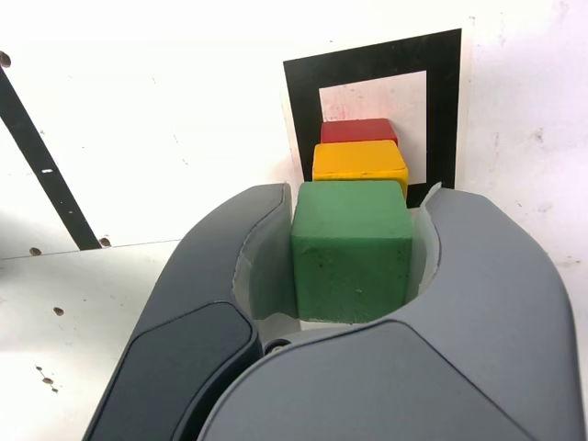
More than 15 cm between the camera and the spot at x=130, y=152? yep
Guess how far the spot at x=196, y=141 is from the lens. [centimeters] 23.4 cm
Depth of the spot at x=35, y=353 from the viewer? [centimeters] 36.2 cm
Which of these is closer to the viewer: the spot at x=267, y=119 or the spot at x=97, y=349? the spot at x=267, y=119
